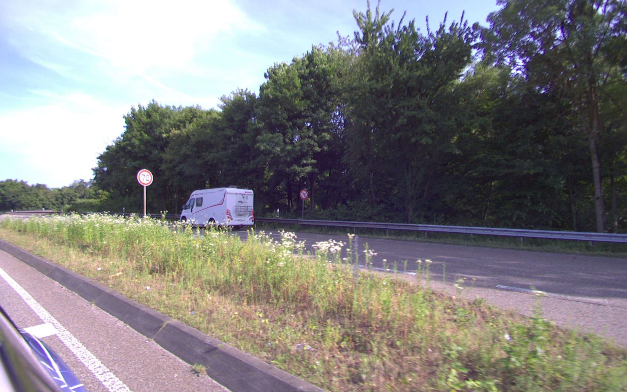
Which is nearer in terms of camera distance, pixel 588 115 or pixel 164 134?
pixel 588 115

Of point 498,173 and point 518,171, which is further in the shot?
point 498,173

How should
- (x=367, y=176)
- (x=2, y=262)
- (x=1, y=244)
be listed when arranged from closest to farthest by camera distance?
(x=2, y=262) → (x=1, y=244) → (x=367, y=176)

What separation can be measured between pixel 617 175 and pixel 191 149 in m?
31.1

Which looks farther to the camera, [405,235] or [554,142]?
[405,235]

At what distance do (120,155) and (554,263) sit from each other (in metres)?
41.9

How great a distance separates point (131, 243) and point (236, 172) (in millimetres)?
19685

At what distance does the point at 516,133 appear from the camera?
16.8 meters

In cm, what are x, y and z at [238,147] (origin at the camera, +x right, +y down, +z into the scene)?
(-572, -379, 2653)

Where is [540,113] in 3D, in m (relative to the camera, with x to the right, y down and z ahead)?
(12.29, -4.22, 17.29)

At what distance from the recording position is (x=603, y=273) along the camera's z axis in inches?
287

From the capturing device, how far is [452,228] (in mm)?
14570

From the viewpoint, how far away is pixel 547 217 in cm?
1619

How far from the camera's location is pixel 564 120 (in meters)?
14.9

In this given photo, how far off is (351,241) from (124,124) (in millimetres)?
37765

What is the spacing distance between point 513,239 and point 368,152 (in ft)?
32.7

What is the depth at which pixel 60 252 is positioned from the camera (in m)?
8.62

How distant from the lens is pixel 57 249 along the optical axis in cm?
920

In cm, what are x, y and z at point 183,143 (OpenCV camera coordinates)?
(-1271, -505, 3295)

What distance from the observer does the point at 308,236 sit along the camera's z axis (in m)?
17.1

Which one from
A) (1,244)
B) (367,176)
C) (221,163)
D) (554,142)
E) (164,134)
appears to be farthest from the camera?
(164,134)

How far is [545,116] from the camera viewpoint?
15.8 m

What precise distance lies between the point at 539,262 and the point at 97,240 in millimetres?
12519
